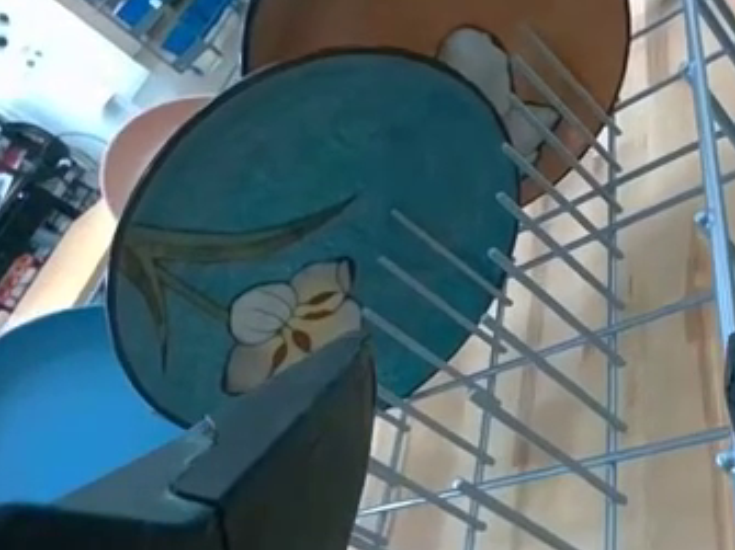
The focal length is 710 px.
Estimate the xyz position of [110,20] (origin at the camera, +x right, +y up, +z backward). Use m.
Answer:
(-1.828, 1.851, -5.416)

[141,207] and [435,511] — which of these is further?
[435,511]

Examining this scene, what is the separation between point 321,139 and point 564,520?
215 millimetres

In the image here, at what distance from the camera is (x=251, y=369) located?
357 mm

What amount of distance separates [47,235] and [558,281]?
289.4 cm

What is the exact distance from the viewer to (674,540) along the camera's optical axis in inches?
11.46

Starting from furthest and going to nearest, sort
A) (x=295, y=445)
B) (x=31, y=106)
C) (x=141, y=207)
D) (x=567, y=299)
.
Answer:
(x=31, y=106)
(x=567, y=299)
(x=141, y=207)
(x=295, y=445)

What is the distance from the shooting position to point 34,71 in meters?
5.310

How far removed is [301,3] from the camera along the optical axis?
344 mm

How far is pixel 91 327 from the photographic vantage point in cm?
51.6

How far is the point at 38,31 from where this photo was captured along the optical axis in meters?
5.256

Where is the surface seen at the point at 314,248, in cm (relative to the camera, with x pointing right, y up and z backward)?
(-2.4, 1.3, -34.9)

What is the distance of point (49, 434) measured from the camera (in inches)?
19.07

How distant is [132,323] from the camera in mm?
303

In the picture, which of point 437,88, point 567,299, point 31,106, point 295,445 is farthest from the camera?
point 31,106

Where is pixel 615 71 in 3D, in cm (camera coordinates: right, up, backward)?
(13.6, 11.2, -36.9)

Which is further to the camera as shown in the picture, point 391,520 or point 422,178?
point 391,520

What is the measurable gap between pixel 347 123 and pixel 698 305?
0.647 ft

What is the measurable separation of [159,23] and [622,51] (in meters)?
5.789

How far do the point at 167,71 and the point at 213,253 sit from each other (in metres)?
5.802

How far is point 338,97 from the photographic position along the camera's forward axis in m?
0.302

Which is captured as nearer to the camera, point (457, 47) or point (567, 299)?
point (457, 47)

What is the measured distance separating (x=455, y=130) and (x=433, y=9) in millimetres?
67
